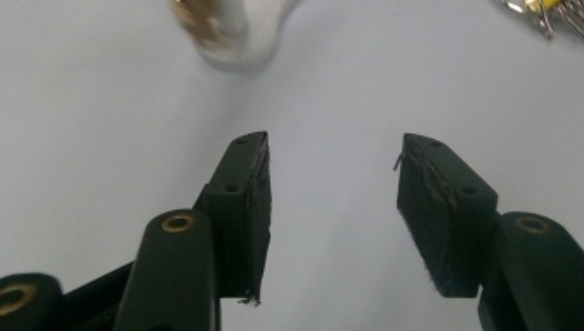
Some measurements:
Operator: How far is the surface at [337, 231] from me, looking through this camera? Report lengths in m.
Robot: 0.239 metres, roughly.
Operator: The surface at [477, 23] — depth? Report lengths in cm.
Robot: Around 26.7 centimetres.
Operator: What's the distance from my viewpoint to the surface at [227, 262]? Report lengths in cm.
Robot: The surface at [227, 262] sits about 8.2 centimetres away.
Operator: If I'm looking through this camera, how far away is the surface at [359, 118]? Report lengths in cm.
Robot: 25.3 centimetres or so.
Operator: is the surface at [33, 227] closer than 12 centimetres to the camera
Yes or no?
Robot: no
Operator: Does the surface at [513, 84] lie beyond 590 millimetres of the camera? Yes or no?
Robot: no
